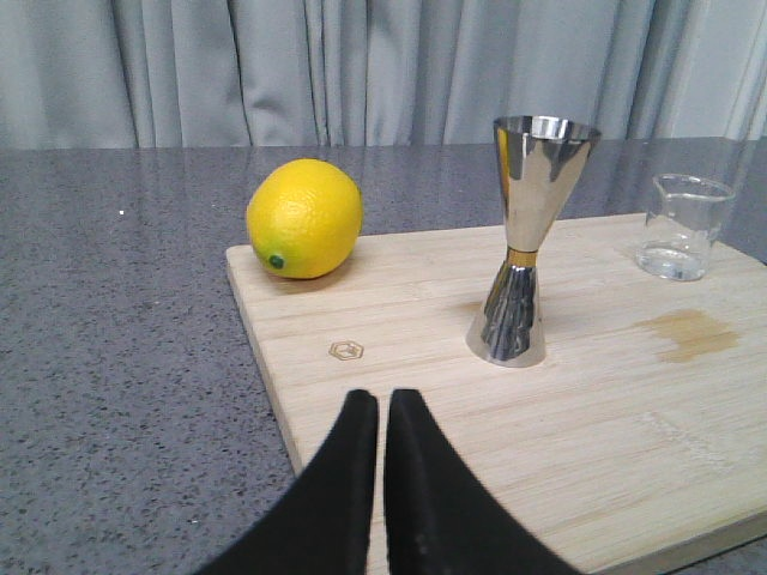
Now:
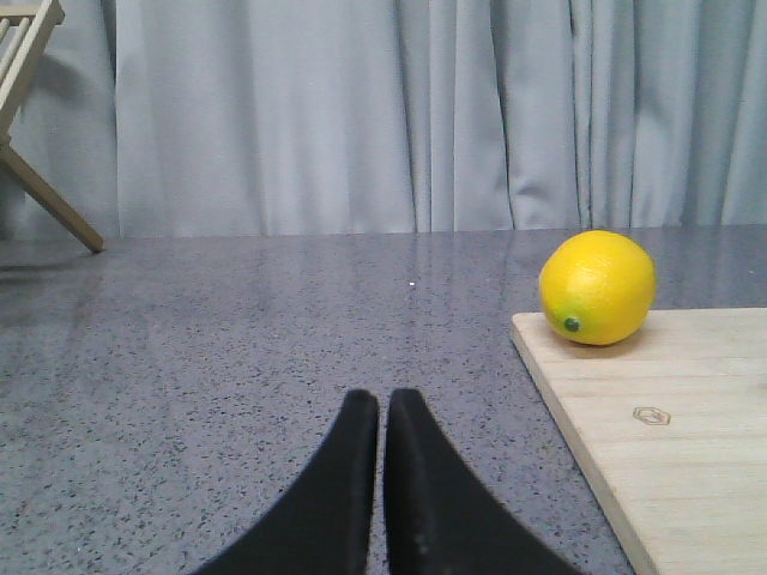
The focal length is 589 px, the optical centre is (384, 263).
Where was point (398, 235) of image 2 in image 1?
[113, 151]
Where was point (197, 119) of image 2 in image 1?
out of view
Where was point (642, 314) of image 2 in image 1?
[350, 244]
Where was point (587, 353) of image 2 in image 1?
[295, 288]
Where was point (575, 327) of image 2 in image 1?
[280, 264]
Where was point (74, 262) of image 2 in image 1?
out of view
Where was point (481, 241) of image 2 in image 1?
[212, 159]
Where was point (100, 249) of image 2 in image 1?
out of view
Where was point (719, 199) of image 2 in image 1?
[442, 119]
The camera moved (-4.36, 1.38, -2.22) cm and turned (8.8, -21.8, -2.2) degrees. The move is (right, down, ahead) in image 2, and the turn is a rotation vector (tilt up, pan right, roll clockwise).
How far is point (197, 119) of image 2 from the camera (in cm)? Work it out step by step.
In image 1: out of view, so can't triangulate
Depth ≈ 69.9 cm
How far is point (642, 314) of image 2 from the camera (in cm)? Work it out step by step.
In image 1: (350, 244)
Lens distortion: small
Corrected for the turn = (350, 244) rotated by (-8.8, 21.8, 2.2) degrees = (581, 341)
Shift in x = 581 - 642 = -61 px
Pixels from centre = 581 - 384 = 197 px
Depth = (focal length * move right - pixels from centre * move ahead) / shift = (589 * (-4.36) - 197 * (-2.22)) / (-61) = (-2568.04 - (-437.34)) / (-61) = -2130.7 / (-61) = 34.9 cm
